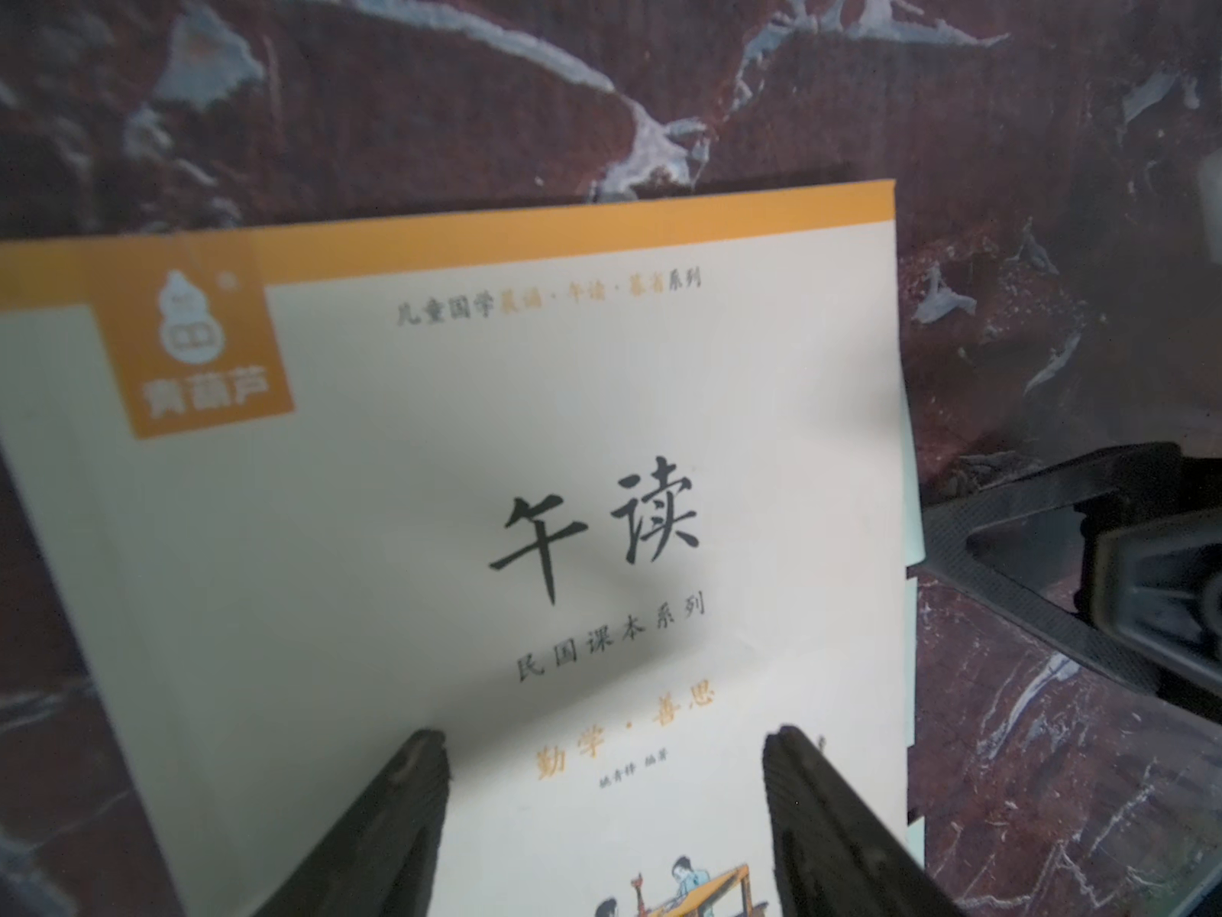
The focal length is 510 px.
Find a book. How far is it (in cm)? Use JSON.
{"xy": [480, 475], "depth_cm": 9.3}
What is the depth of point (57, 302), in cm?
6.9
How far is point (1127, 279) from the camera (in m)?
0.178
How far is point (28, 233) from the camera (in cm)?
6.8
